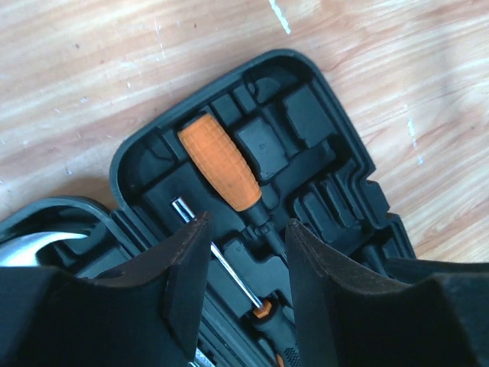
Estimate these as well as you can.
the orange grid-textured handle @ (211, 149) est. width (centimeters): 2.5
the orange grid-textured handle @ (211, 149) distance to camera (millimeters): 176
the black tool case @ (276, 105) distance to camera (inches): 7.7
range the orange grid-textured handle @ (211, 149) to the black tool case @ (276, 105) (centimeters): 5.5
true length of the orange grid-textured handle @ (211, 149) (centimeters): 6.2
